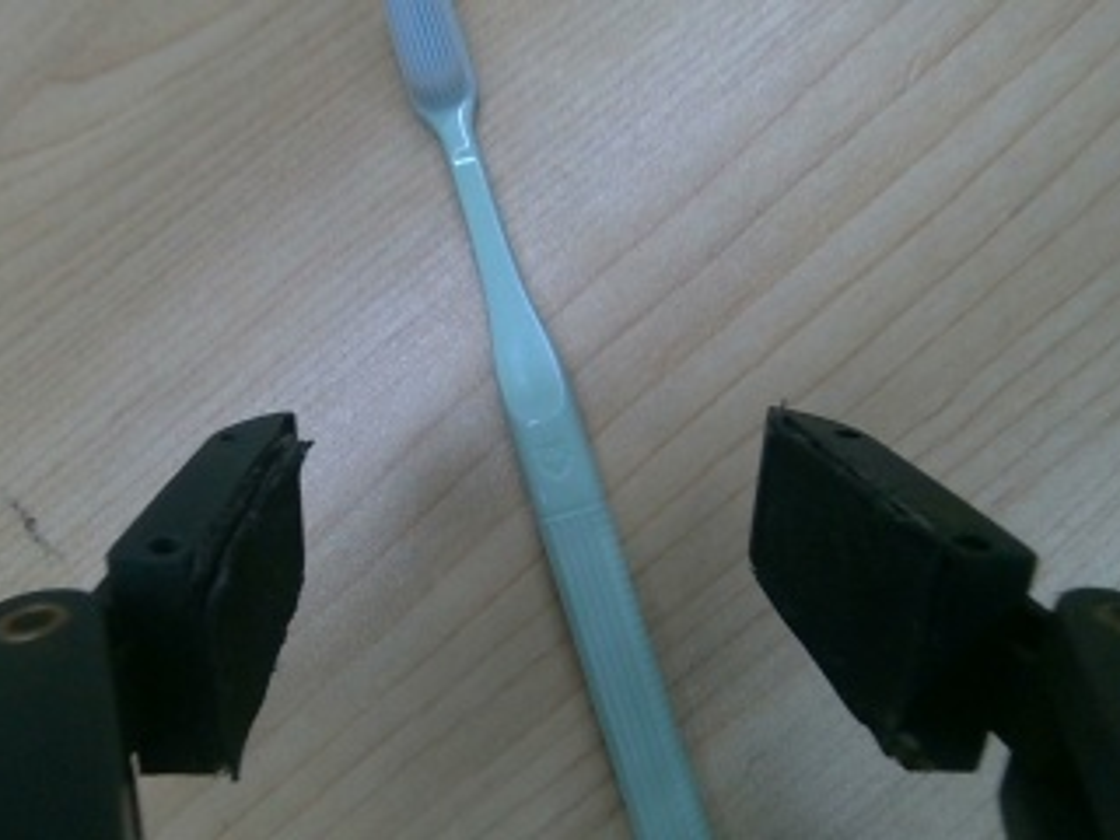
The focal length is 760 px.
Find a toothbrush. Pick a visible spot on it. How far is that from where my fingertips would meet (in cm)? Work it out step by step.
Where the fingertips would meet: pixel (516, 470), depth ≈ 11.4 cm
Toothbrush: pixel (561, 481), depth ≈ 13.8 cm
Ahead = object depth - fingertip depth = 13.8 - 11.4 = 2.4 cm
Right of the fingertips ≈ 1.0 cm
Down from the fingertips ≈ 0.4 cm
Total distance = √(ahead² + right² + down²) = √(2.4² + 1.0² + 0.4²) = 2.6 cm
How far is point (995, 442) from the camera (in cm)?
13.0
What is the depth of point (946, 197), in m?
0.131
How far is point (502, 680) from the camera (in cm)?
14.2
